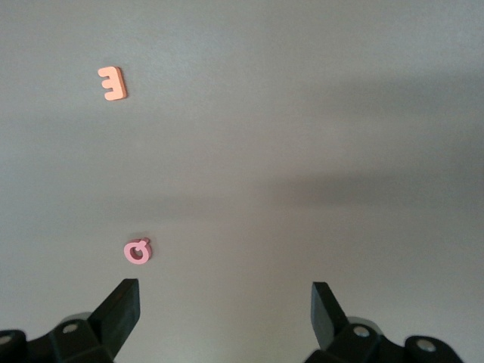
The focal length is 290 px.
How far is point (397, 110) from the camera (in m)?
0.277
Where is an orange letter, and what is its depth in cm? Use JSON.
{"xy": [115, 82], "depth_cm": 29.6}
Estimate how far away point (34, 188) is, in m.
0.358
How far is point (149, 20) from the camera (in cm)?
27.8
